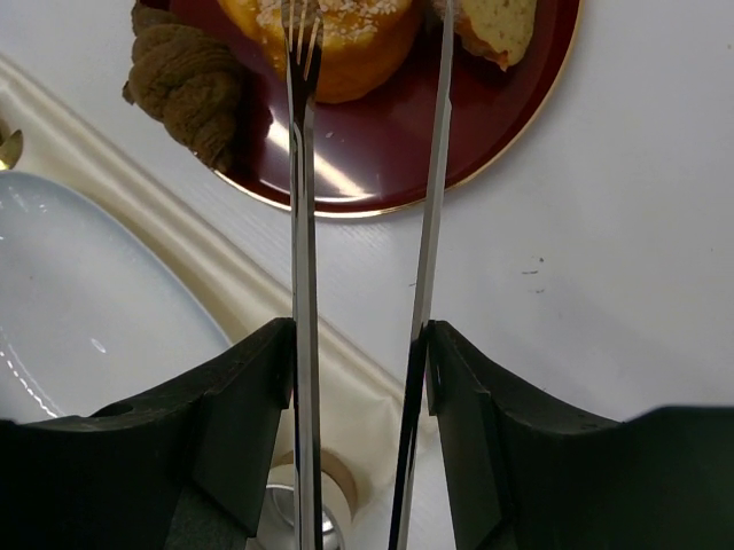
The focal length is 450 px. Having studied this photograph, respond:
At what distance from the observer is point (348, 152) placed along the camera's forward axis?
320 mm

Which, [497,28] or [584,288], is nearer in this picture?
[497,28]

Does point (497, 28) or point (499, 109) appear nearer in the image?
point (497, 28)

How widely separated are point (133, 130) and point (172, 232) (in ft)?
0.29

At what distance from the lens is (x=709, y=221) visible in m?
0.29

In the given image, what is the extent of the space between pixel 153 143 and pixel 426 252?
0.23m

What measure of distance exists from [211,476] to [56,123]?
0.38 metres

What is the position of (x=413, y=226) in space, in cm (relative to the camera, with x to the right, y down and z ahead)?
(2.6, -3.2, 31.9)

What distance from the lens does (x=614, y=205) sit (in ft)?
0.99

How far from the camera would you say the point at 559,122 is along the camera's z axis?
11.99 inches

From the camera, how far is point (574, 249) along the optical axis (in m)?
0.31

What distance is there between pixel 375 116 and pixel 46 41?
10.73 inches

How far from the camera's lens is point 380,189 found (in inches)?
12.47

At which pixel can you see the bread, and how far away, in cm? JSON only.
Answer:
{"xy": [496, 25], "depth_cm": 25.6}

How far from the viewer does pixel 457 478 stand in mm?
103

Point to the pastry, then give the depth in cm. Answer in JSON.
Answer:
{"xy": [344, 34], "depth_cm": 24.2}

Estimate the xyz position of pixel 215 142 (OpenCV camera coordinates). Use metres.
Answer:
(-0.106, -0.084, 0.293)

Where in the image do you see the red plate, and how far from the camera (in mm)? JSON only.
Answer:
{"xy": [390, 149], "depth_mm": 316}

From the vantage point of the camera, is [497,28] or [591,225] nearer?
[497,28]

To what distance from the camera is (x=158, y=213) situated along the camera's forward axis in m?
0.34
